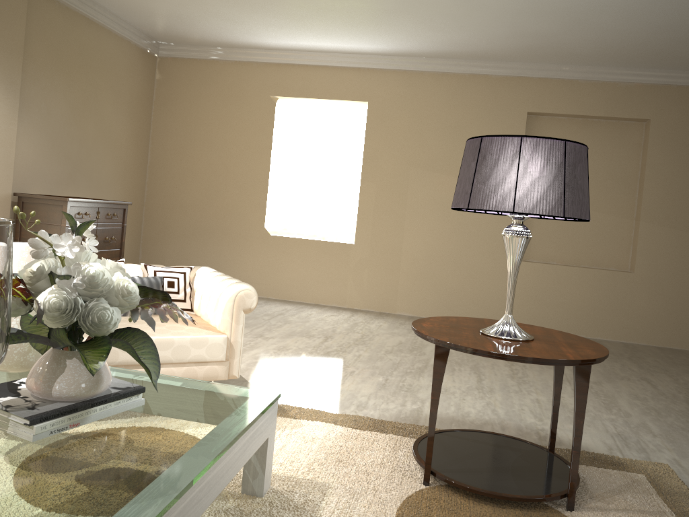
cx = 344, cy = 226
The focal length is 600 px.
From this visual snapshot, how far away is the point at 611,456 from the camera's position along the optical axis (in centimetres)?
239

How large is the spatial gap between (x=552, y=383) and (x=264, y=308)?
252 cm

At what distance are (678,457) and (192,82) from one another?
5.06 m

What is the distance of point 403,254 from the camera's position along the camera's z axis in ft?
18.1

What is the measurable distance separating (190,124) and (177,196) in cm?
72

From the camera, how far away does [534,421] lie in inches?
110

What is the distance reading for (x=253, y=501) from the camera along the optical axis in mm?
1753

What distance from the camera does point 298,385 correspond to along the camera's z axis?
3.00m

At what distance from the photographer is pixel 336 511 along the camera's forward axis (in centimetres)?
174

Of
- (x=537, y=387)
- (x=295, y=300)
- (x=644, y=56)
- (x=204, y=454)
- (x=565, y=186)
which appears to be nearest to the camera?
(x=565, y=186)

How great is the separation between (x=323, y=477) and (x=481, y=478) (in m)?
0.52

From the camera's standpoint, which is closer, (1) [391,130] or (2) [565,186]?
(2) [565,186]

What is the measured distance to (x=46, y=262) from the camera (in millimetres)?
1458

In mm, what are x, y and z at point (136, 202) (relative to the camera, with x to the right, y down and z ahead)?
(-2036, -237, 5826)

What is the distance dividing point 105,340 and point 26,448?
20.9ft

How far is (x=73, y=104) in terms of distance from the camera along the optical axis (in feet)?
15.6

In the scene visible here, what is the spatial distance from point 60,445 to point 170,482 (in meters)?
1.42

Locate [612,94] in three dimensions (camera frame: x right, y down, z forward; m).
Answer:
(2.34, -1.15, 5.20)

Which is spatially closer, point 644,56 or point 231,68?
point 644,56

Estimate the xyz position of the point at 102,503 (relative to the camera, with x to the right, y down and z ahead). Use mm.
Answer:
(-2593, 2964, 6387)

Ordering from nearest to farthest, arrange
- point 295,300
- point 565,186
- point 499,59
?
1. point 565,186
2. point 499,59
3. point 295,300

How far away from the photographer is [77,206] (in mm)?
4182

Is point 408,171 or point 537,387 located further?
point 408,171
